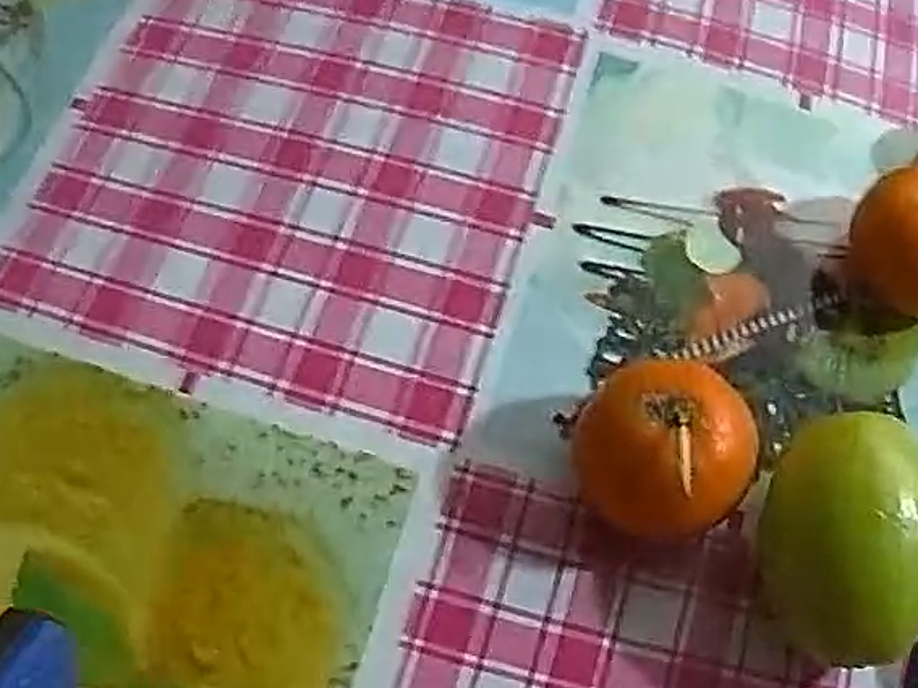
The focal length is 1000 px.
Does the photo show a green fruit? (Y/N)
Y.
